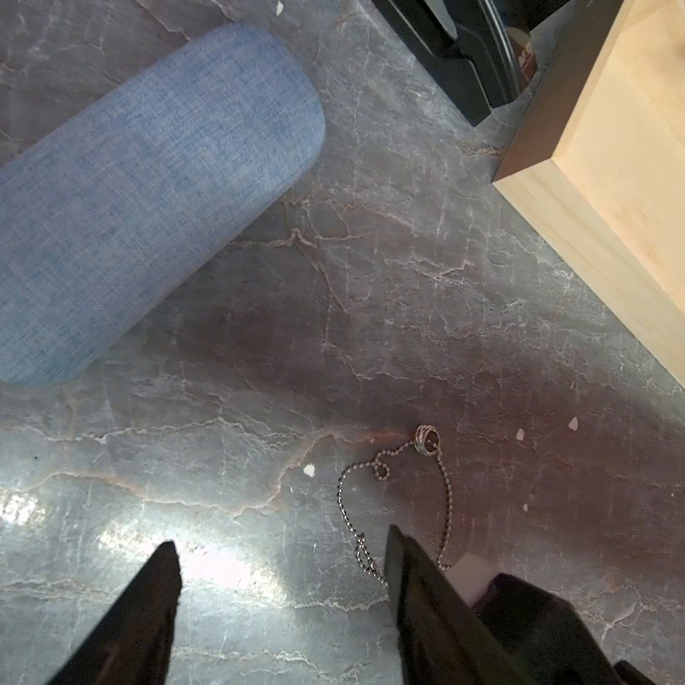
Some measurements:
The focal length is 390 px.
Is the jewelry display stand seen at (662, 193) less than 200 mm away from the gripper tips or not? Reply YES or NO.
NO.
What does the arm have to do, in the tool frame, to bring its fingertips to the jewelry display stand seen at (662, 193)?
277 mm to the right; 50 mm up; 235 mm forward.
